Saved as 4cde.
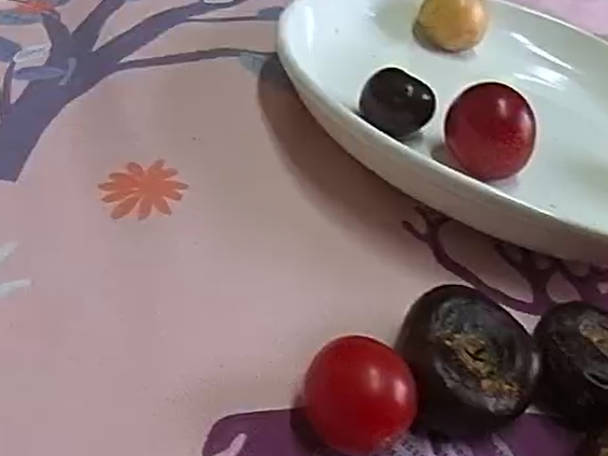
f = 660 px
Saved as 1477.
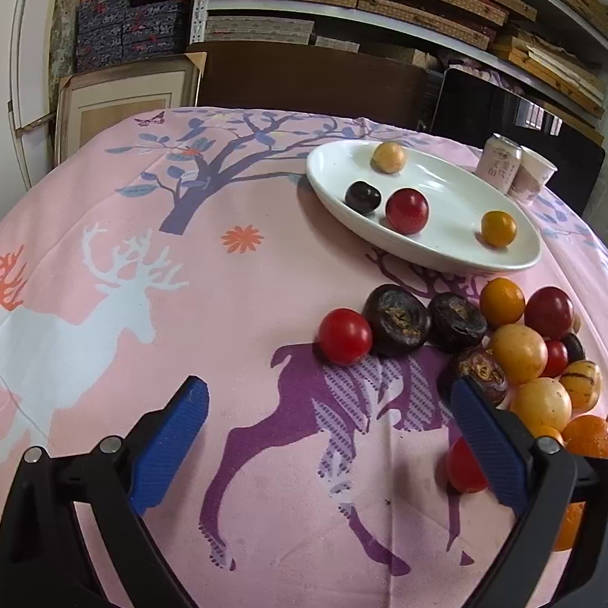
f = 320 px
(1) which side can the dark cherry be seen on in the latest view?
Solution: right
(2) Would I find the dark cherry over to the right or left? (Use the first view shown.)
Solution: right
